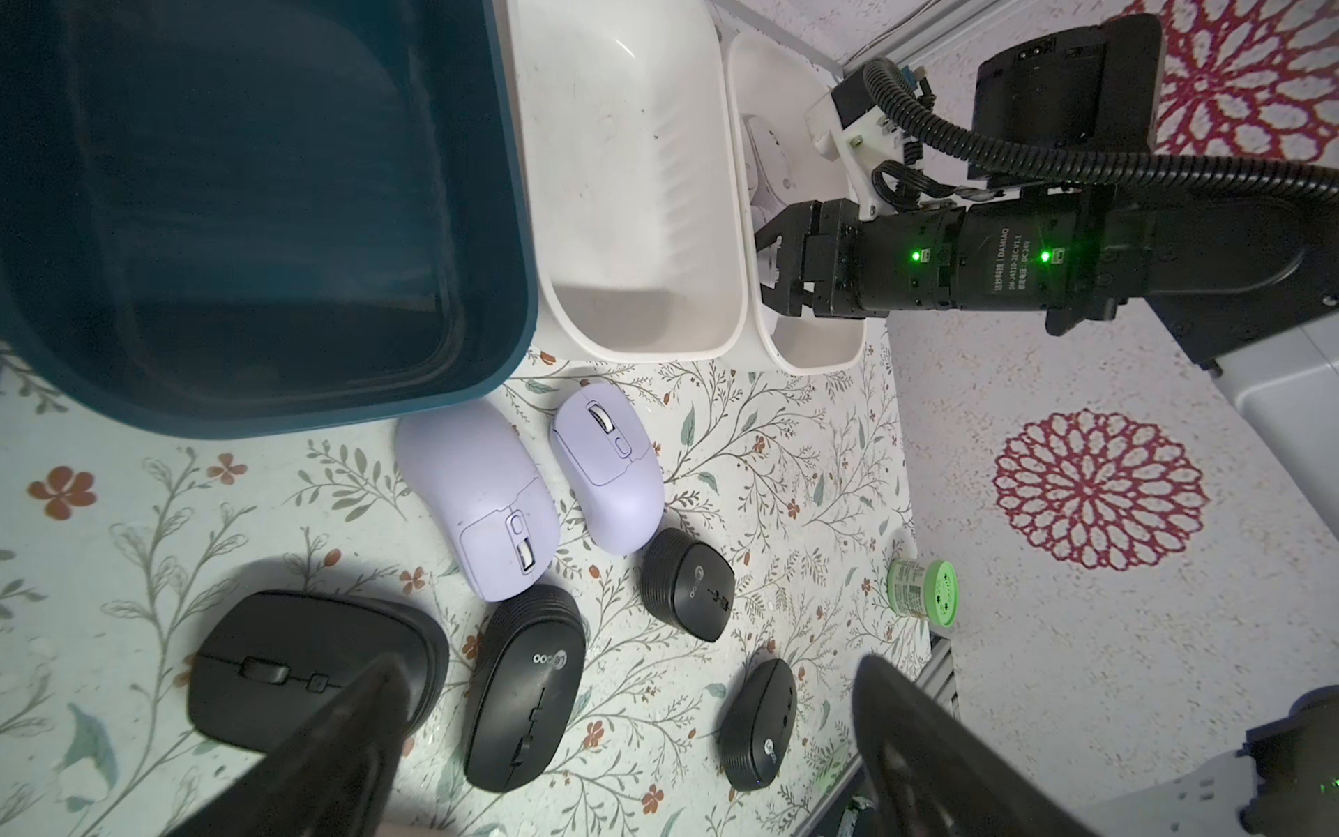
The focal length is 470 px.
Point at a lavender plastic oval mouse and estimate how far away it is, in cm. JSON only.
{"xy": [602, 443], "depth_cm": 28.6}
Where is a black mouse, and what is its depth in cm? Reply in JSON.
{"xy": [532, 655], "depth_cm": 24.8}
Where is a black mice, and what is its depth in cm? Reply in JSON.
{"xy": [685, 570], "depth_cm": 32.1}
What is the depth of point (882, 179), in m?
0.293
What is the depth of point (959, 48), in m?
0.556
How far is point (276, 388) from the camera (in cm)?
21.3
